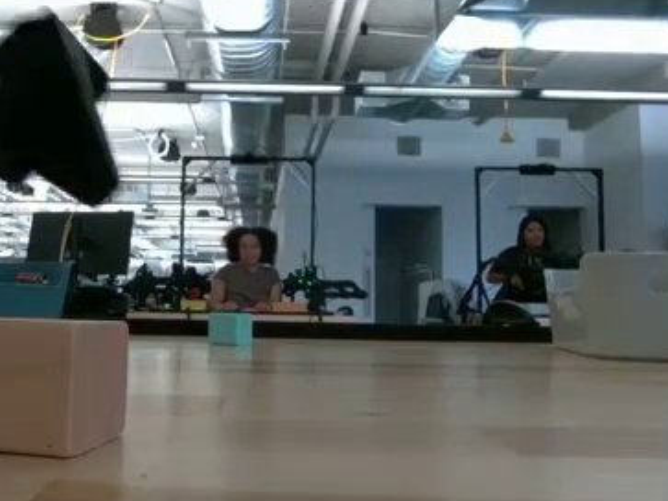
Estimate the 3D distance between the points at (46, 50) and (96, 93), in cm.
5.6
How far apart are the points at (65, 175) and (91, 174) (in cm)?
0.8
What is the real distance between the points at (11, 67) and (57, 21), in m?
0.023
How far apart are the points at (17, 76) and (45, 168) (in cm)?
3.8
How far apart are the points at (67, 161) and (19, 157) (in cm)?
1.8
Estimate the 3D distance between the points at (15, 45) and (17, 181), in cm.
6.9
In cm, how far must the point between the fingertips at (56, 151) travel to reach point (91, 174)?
2.6
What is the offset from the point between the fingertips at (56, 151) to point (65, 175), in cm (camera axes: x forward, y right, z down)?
2.8, -0.6, 0.2
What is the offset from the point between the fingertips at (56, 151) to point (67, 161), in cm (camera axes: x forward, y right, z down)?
2.9, -0.6, -0.2
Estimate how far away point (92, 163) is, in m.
0.168
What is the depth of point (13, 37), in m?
0.200
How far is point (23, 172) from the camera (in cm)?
17.5
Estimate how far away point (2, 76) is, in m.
0.191
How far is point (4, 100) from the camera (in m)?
0.187
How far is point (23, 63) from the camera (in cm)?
19.0
